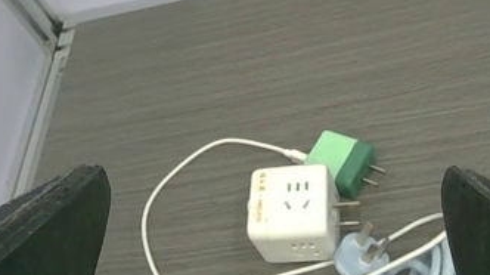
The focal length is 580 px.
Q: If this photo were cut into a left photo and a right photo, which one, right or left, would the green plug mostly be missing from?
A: left
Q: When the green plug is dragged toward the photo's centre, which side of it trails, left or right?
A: right
